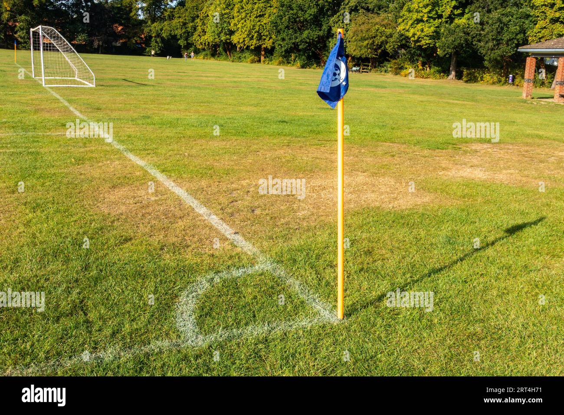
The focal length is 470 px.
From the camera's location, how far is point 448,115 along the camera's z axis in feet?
62.5

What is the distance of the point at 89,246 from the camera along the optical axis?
17.3 feet

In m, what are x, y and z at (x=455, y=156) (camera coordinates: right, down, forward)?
(4.15, -1.22, 11.27)

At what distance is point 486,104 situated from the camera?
24641 mm

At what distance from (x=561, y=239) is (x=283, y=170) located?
4916 mm

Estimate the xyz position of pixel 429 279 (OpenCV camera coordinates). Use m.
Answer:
(1.51, 0.73, 4.81)

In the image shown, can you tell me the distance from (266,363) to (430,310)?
1662 millimetres

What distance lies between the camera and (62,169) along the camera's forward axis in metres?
8.42

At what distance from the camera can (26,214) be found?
6.18 meters

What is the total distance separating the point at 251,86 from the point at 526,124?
16329mm

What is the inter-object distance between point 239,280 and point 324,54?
67576 mm

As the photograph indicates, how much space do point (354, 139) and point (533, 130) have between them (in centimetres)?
752

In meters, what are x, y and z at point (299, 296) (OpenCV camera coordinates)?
(0.16, 0.83, 4.41)

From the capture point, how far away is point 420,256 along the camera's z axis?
537cm

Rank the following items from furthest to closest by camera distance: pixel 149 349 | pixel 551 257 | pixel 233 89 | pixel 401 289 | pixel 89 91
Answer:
pixel 233 89
pixel 89 91
pixel 551 257
pixel 401 289
pixel 149 349

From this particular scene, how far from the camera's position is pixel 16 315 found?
12.9 feet

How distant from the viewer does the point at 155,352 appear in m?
3.52

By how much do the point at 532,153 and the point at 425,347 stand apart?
33.8 ft

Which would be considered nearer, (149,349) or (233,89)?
(149,349)

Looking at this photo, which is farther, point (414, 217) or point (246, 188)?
point (246, 188)

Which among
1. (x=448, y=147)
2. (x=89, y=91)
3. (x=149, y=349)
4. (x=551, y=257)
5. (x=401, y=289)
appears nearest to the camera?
(x=149, y=349)

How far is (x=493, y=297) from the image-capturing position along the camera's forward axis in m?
4.46

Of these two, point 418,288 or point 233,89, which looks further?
point 233,89
